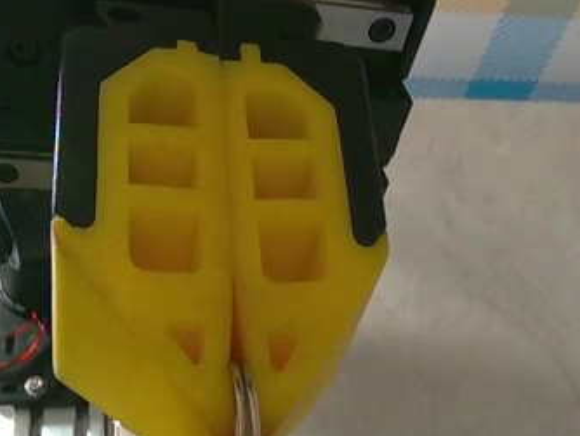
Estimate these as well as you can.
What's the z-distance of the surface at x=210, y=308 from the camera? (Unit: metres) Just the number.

0.093

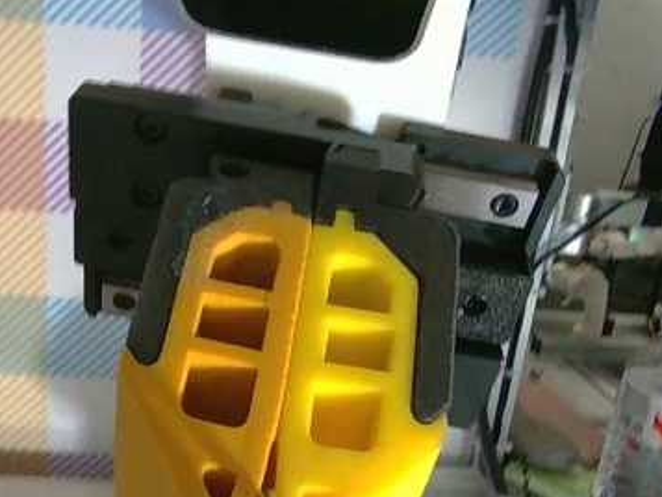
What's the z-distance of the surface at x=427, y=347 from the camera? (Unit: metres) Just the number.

0.115

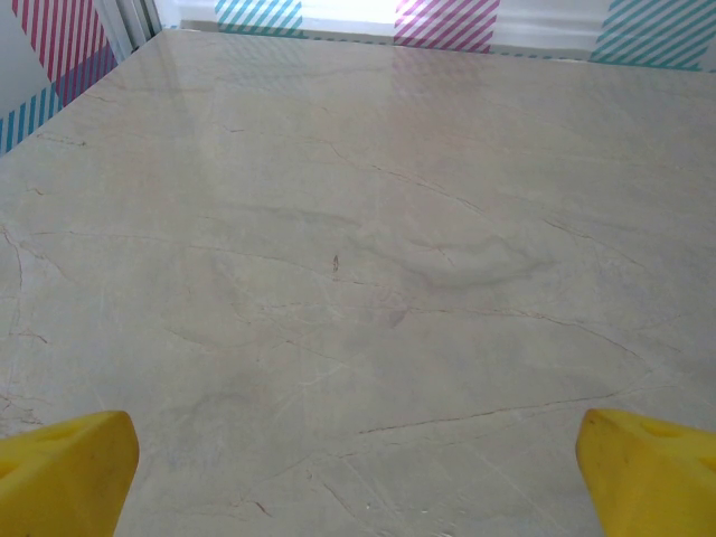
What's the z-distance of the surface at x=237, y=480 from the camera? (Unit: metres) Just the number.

0.144

